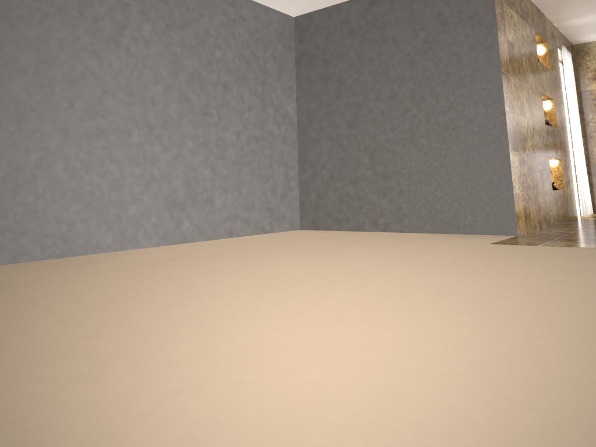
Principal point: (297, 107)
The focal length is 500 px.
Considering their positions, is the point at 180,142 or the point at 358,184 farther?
the point at 358,184

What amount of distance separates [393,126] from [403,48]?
0.80m

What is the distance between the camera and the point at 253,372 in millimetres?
1154

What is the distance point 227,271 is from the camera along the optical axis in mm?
2704

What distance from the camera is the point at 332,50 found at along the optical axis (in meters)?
5.65

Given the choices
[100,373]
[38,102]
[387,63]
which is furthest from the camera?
[387,63]

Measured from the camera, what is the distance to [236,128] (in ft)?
16.6

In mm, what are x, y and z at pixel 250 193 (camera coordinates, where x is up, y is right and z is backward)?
(-870, -481, -5103)

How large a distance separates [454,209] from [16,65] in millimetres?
3749

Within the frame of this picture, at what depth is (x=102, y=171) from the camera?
3.87 m

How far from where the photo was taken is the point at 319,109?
5.66m

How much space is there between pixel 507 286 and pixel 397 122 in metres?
3.03

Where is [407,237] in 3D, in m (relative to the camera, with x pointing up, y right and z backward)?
(-1.13, 0.96, -4.40)

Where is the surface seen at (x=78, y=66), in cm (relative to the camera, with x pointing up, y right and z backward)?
(31, -167, -382)

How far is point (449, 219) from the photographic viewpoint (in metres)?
4.60

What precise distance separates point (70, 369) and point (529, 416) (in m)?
1.02

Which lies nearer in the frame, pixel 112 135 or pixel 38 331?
pixel 38 331

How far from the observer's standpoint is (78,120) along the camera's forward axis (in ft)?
12.4

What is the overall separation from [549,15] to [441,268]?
4.79 metres

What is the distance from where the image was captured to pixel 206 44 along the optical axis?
4886 millimetres

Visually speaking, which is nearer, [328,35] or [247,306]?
[247,306]

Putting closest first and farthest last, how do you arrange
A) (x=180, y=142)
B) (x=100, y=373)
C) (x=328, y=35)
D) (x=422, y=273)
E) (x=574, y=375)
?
(x=574, y=375) → (x=100, y=373) → (x=422, y=273) → (x=180, y=142) → (x=328, y=35)

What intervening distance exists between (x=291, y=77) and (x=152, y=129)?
2057mm
